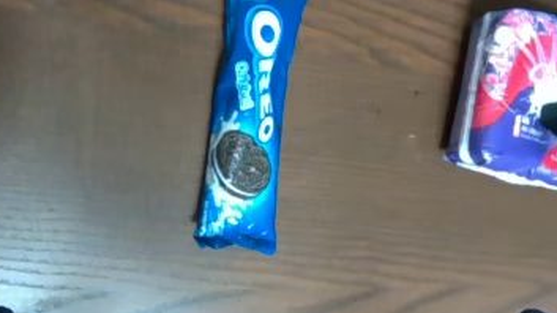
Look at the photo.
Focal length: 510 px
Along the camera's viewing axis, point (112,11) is 33.2 cm out.
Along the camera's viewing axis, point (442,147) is 43.7 cm out.
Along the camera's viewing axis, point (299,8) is 35.3 cm out.
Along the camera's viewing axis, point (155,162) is 35.2 cm out.
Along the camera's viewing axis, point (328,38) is 39.0 cm out.
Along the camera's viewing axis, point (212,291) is 37.6 cm out.
